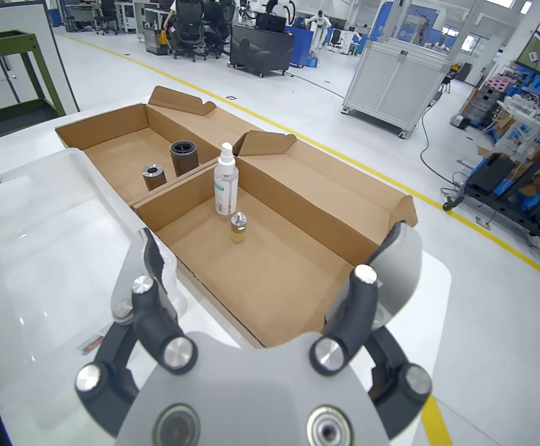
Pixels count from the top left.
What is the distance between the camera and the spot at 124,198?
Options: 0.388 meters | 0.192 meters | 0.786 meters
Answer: 0.388 meters
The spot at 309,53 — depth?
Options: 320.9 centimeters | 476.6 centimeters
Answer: 476.6 centimeters
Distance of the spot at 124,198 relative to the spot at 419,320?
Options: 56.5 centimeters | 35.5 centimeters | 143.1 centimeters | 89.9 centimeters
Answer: 56.5 centimeters
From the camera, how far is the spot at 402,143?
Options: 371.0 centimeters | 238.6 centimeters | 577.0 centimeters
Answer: 238.6 centimeters
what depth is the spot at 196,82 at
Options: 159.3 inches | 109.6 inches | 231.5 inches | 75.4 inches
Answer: 109.6 inches
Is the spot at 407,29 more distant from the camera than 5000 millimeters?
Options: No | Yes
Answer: No
